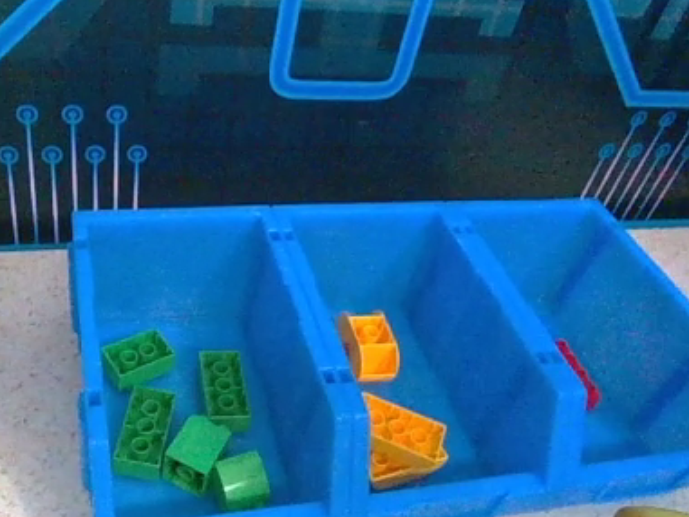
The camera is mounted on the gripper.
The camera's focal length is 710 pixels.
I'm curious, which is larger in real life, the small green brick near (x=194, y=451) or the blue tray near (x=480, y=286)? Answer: The blue tray.
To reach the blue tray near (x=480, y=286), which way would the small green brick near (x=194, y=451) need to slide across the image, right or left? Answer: Right.
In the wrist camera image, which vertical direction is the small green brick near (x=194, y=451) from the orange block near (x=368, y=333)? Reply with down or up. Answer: Down.
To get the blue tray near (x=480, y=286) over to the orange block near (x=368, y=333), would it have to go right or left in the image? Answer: Left.
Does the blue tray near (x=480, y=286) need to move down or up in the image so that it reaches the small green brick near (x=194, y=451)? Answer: Down.
